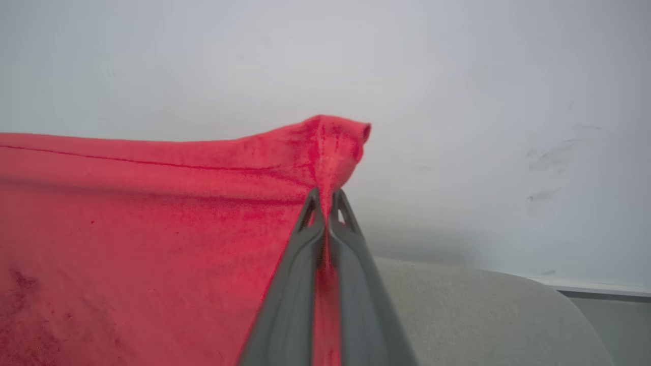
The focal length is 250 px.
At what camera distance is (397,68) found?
348 millimetres

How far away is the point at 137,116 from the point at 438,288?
0.602m

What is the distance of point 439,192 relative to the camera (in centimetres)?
49.1

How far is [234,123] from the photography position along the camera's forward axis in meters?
0.453

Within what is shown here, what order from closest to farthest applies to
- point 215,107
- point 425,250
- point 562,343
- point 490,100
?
point 562,343 → point 490,100 → point 215,107 → point 425,250

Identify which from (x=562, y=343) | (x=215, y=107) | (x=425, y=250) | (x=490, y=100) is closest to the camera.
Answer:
(x=562, y=343)

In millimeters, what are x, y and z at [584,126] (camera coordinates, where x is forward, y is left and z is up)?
(353, -390, 82)

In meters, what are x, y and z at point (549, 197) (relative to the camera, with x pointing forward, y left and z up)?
(0.441, -0.413, -0.030)

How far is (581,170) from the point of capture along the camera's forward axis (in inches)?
15.80

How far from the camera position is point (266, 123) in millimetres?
443

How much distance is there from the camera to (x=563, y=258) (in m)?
0.492

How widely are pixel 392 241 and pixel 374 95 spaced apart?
310 millimetres

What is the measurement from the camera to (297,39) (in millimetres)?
343

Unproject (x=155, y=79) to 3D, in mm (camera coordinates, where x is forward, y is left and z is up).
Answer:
(414, 287, 174)

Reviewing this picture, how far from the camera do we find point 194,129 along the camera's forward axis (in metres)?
0.477

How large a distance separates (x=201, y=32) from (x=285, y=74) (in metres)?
0.132

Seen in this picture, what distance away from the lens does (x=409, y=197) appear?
510 millimetres

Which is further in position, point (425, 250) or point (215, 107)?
point (425, 250)

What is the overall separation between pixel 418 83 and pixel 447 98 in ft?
0.167

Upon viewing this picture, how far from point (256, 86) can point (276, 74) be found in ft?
0.134

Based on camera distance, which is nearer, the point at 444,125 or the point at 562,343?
the point at 562,343
